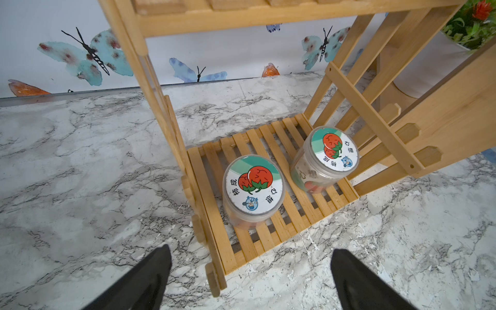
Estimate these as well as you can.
How long does the jar at (326, 159) measure from end to end?
A) 111 mm
B) 62 mm
C) 34 mm
=> A
